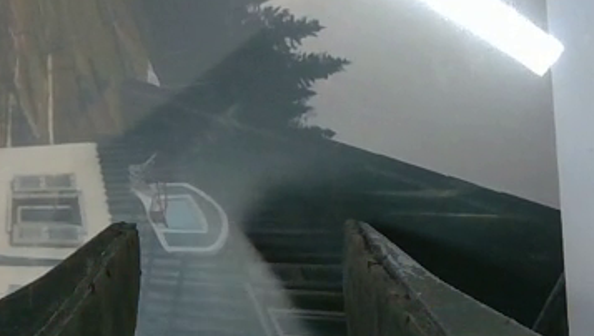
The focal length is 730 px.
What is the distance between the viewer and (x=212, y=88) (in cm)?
16.7

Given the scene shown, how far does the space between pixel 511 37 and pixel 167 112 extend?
0.266ft

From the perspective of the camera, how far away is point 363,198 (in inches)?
5.98

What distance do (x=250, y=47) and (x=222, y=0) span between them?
0.013 m

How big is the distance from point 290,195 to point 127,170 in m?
0.046

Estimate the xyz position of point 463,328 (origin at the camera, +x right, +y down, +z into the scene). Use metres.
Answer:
(0.020, 0.019, 0.091)

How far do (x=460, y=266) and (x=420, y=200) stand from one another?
0.048 ft

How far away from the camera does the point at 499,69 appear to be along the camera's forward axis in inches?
5.42

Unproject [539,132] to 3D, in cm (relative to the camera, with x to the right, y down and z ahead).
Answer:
(4.4, -0.7, 13.6)

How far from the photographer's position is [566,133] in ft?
0.438

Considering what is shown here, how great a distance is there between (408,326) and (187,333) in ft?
0.305

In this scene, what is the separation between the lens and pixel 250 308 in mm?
166

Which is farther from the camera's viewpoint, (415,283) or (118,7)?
(118,7)

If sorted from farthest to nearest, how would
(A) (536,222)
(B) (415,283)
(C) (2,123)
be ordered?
(C) (2,123)
(A) (536,222)
(B) (415,283)

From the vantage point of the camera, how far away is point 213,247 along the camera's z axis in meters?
0.170

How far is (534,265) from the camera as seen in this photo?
138 mm

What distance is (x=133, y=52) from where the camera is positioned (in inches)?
6.94

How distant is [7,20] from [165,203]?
7.3 cm

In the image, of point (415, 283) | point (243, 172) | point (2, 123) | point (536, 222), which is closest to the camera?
point (415, 283)

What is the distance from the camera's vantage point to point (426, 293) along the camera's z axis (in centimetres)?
10.4

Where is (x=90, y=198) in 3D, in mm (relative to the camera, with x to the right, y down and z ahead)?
(-54, 8, 186)

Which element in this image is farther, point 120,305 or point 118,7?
point 118,7

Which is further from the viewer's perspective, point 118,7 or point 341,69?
point 118,7
